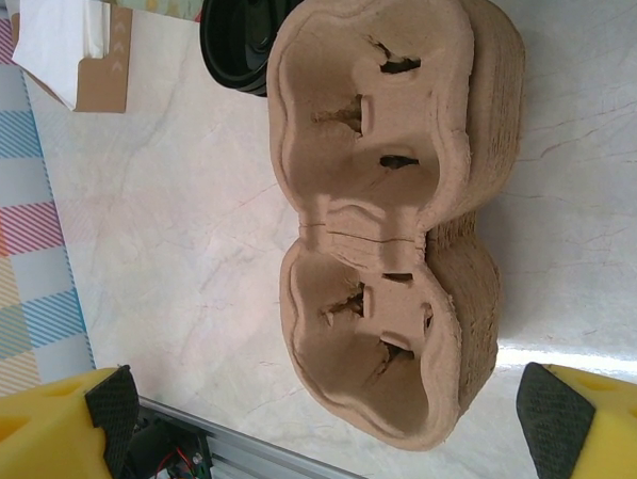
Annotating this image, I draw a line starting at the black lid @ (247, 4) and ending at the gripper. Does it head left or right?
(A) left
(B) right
(B)
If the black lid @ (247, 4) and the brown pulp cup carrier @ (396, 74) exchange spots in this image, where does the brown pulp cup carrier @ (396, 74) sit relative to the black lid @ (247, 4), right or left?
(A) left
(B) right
(A)
